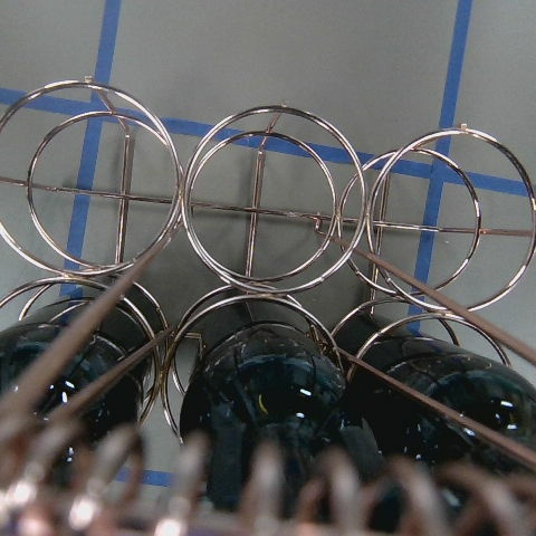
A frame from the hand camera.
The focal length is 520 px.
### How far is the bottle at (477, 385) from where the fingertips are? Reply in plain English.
I'd put it at 3.7in.

